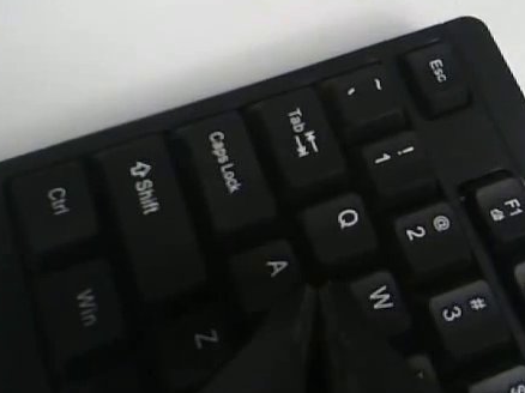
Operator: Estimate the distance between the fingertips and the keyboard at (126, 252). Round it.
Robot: 5 cm.
